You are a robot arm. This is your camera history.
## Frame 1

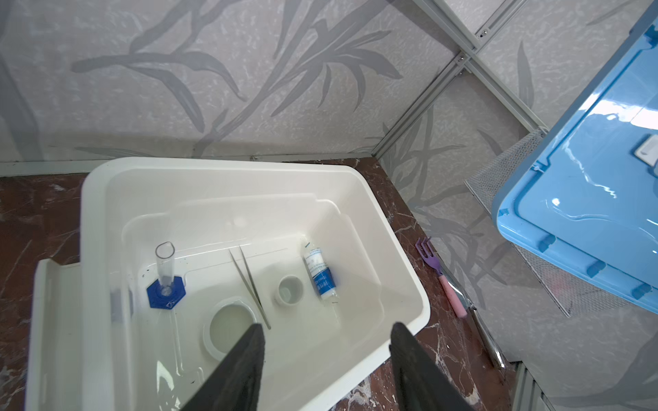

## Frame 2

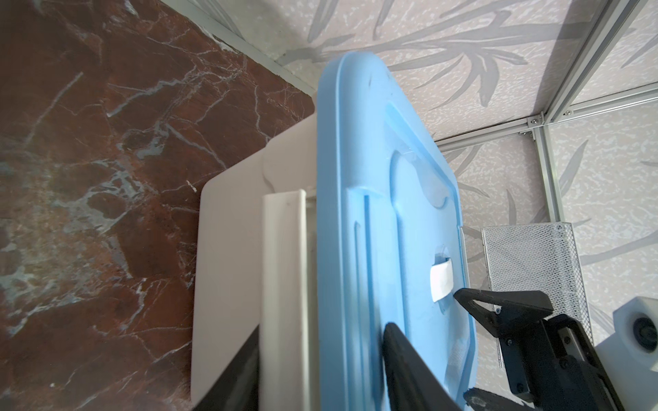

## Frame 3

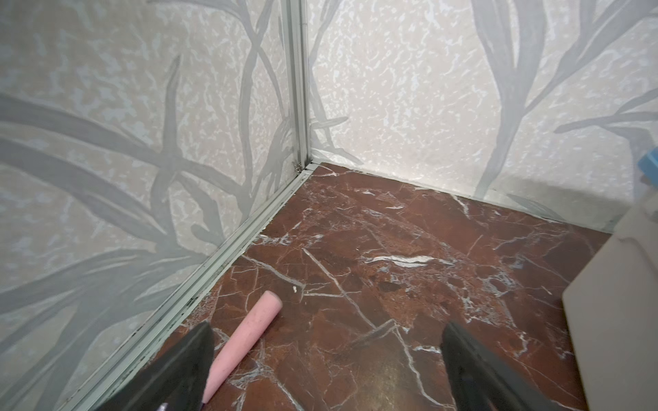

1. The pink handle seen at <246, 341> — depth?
Approximately 0.230 metres.
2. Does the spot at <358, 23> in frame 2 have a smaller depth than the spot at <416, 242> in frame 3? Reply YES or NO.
YES.
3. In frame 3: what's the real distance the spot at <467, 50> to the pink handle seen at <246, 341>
Approximately 0.477 metres.
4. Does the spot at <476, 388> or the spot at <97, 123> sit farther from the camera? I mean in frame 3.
The spot at <97, 123>.
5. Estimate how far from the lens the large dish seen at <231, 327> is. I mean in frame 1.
Approximately 0.319 metres.
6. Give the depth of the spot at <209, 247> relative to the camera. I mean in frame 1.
Approximately 0.358 metres.
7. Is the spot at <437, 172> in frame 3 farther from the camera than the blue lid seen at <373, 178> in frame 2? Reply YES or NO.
YES.
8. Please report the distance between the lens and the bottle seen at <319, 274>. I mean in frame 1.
Approximately 0.419 metres.
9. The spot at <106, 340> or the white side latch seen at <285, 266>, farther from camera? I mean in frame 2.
The spot at <106, 340>.
